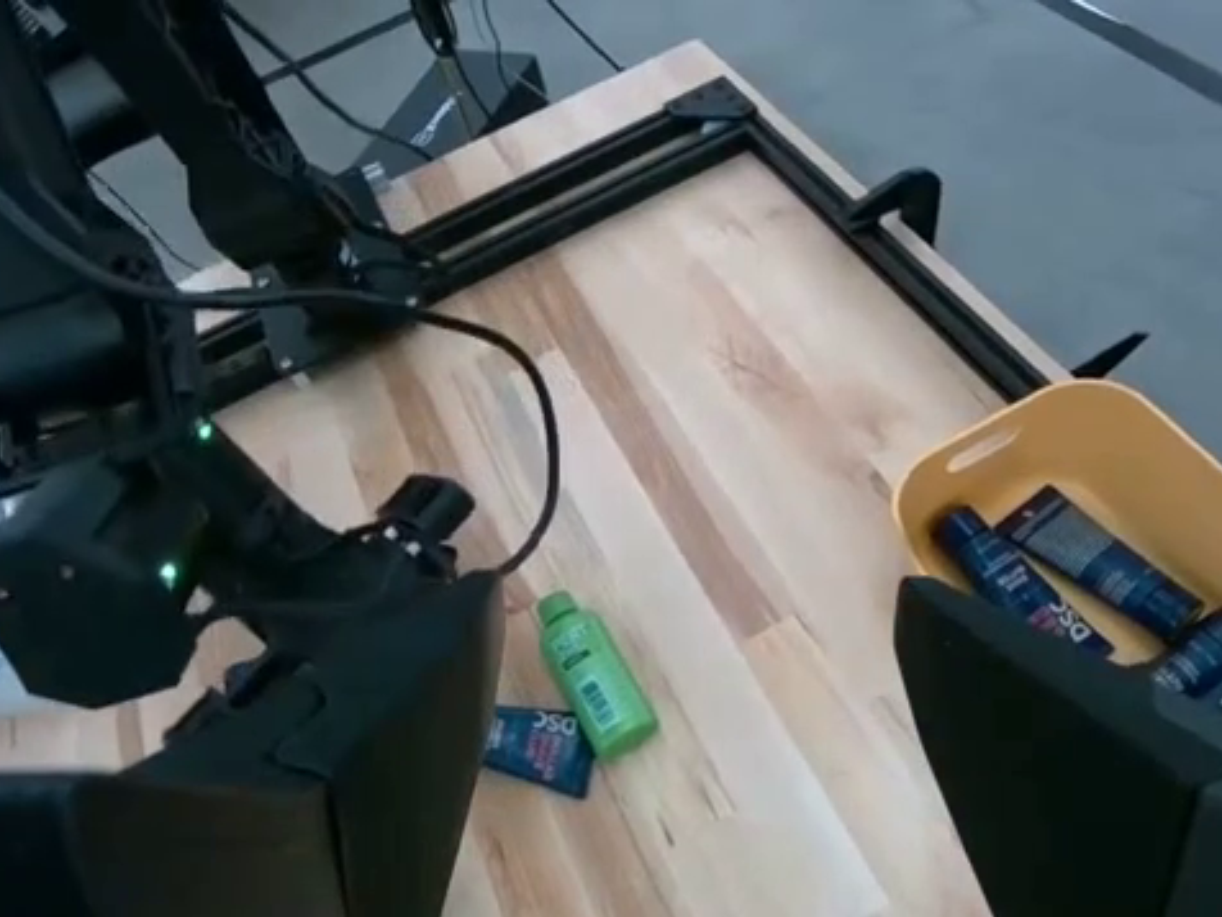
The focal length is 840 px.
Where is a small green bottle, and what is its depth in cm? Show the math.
Position in the image: (578, 646)
Opposite edges: (549, 594), (631, 746)
Span in pixels = √((631 − 549)² + (746 − 594)²) = 173 px
Actual span ≈ 10.0 cm
Depth = focal length × actual span / span in pixels = 840 × 10.0 / 173 = 48.6 cm
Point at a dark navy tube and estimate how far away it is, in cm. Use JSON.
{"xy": [1046, 527], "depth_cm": 46.5}
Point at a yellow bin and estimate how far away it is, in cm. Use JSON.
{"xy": [1087, 440], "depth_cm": 45.7}
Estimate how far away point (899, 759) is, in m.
0.43
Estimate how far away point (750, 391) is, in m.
0.58
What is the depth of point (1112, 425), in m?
0.44
